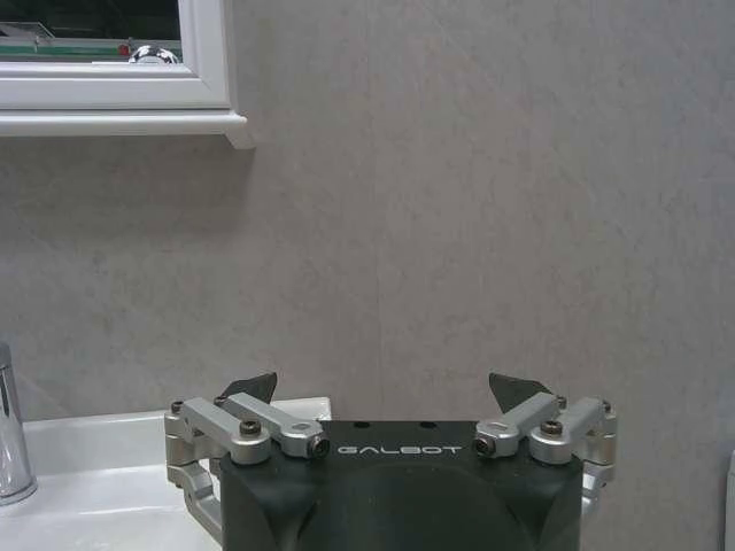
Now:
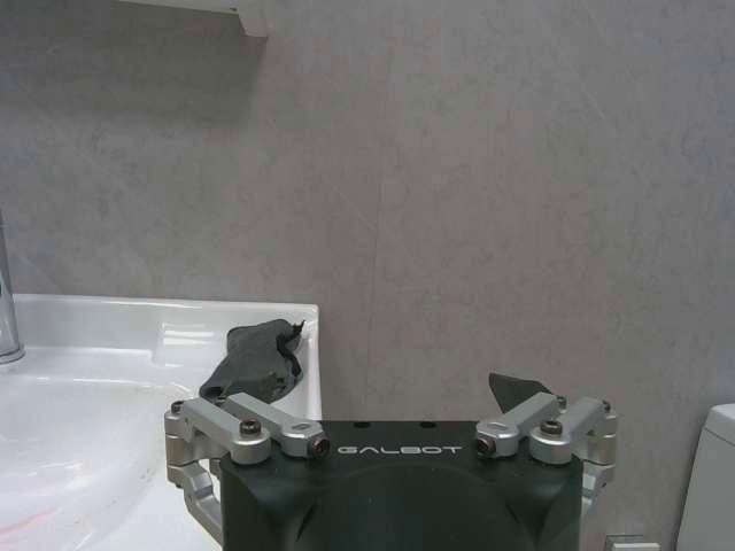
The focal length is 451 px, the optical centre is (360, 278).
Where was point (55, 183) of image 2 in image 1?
[60, 308]
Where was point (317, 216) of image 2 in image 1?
[319, 309]
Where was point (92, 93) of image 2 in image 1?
[91, 219]
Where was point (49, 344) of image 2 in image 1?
[62, 471]
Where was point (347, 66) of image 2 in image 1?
[333, 165]
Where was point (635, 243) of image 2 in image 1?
[630, 298]
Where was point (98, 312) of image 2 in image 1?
[110, 432]
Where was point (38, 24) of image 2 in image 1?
[38, 163]
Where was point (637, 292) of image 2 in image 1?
[640, 344]
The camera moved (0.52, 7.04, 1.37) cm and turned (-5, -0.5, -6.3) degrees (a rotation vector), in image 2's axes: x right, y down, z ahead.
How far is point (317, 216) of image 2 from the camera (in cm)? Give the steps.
Same point in image 1: (319, 309)
Lens distortion: small
Without the rotation = (319, 309) rotated by (5, 0.5, 6.3) degrees = (322, 265)
Parallax in y = 265 − 216 = 49 px
Pixels from centre = 265 − 278 = -13 px
Depth = (focal length × move down − pixels from centre × move ahead) / parallax = (451 × 7.04 − (-13) × 1.37) / 49 = (3175.04 − (-17.81)) / 49 = 3192.85 / 49 = 65.2 cm
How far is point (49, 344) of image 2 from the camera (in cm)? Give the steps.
Same point in image 1: (62, 471)
Lens distortion: small
Without the rotation = (62, 471) rotated by (5, 0.5, 6.3) degrees = (60, 393)
Parallax in y = 393 − 344 = 49 px
Pixels from centre = 393 − 278 = 115 px
Depth = (focal length × move down − pixels from centre × move ahead) / parallax = (451 × 7.04 − 115 × 1.37) / 49 = (3175.04 − 157.55) / 49 = 3017.49 / 49 = 61.6 cm
